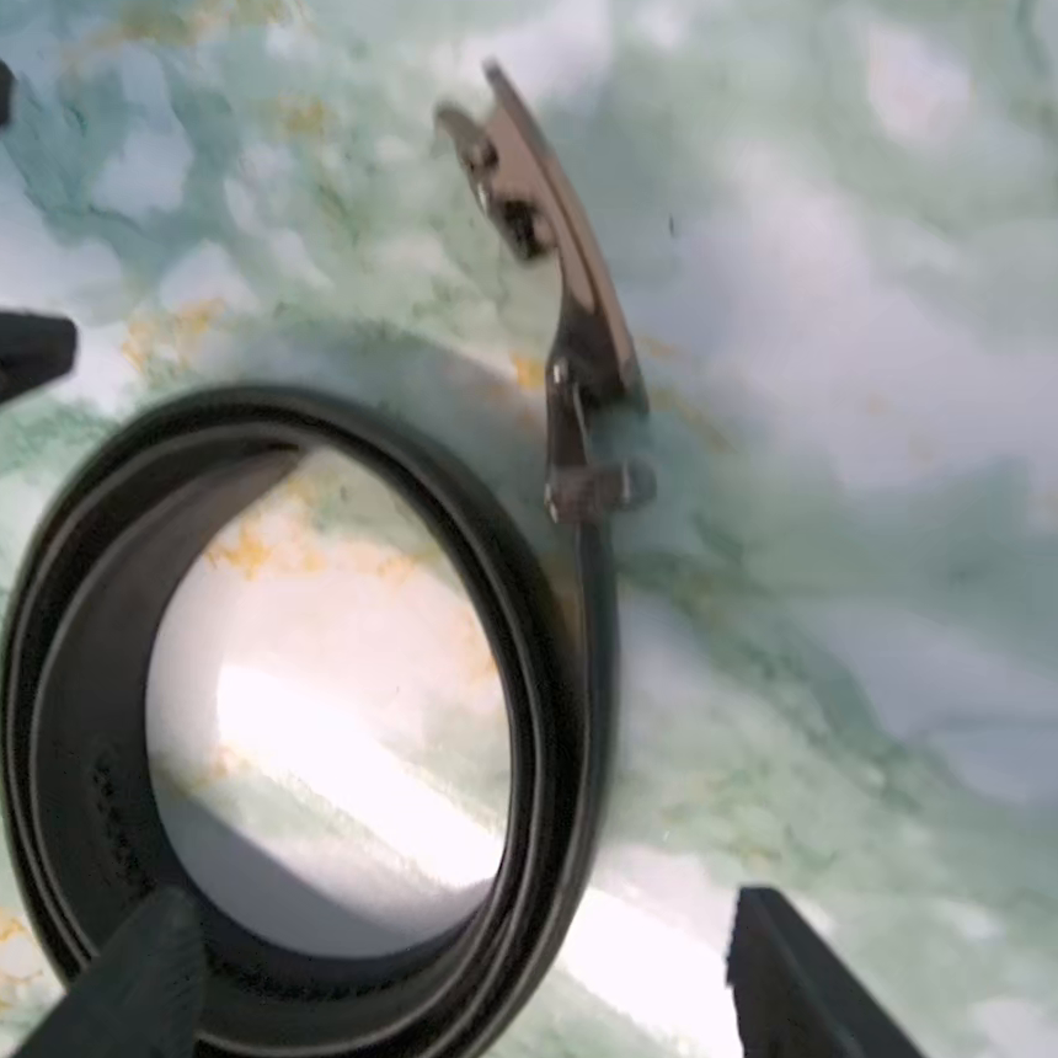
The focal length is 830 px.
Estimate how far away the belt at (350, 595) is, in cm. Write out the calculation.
Real span ≈ 12.2 cm
Edge pixels: (164, 406), (595, 843)
Apparent span = √((595 − 164)² + (843 − 406)²) = 614 px
Depth = focal length × real span / apparent span = 830 × 12.2 / 614 = 16.5 cm
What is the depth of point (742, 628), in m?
0.172
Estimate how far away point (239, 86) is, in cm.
21.8
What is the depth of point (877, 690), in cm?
16.4
